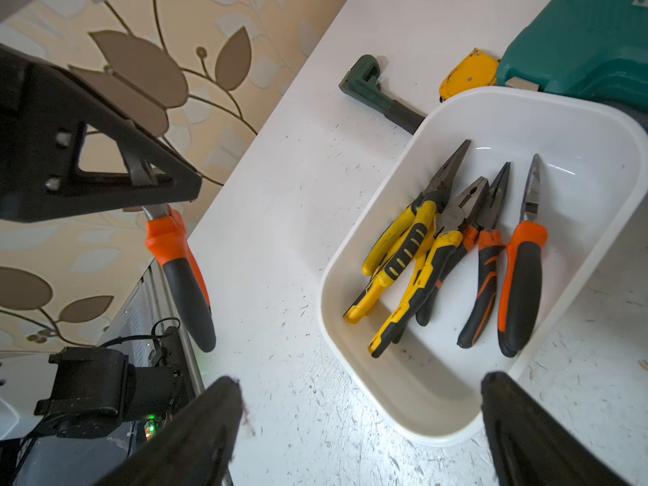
What's the distance from my viewpoint to the spot at pixel (244, 33)? Roughly is fine. 531 mm.
Estimate the camera's range to the white plastic storage box at (424, 425). Roughly is fine. 183 mm.
What distance is the spot at pixel (525, 453) from the camera at? Roughly is fine. 62 mm.
Guess how far the spot at pixel (319, 30) is from the lens. Roughly is fine. 583 mm.
Is it the spot at pixel (33, 329) or the spot at pixel (146, 372) that's closer to the camera? The spot at pixel (146, 372).
Depth estimate for the spot at pixel (535, 148), please. Roughly is fine. 215 mm.
